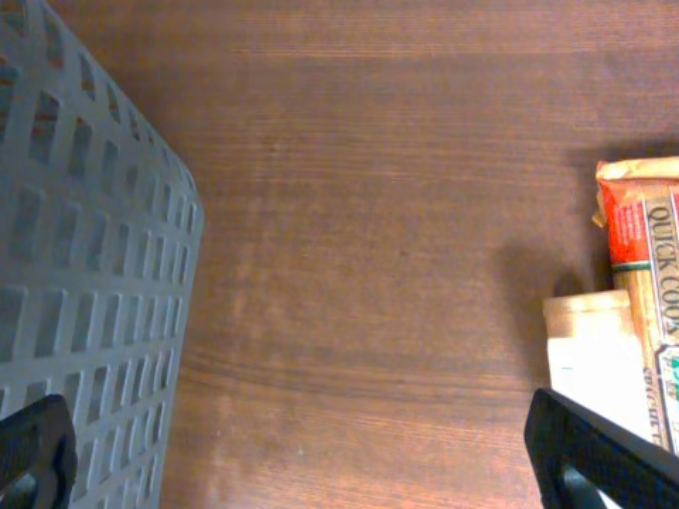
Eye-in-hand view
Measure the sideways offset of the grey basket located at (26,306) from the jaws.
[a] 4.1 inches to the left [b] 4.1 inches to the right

a

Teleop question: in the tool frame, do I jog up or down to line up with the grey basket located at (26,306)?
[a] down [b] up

a

